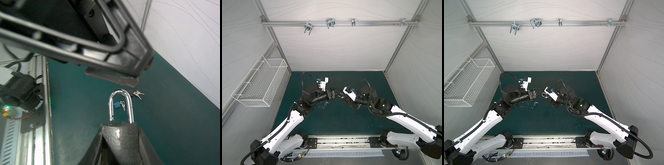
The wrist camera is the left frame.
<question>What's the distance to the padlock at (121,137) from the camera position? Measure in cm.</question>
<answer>7.5</answer>
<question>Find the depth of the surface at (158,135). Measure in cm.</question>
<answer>35.0</answer>
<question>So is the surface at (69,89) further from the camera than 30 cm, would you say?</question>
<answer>yes</answer>
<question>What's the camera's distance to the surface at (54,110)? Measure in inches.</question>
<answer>16.3</answer>
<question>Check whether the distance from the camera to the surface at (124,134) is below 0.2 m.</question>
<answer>yes</answer>
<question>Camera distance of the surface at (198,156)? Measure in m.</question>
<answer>0.306</answer>
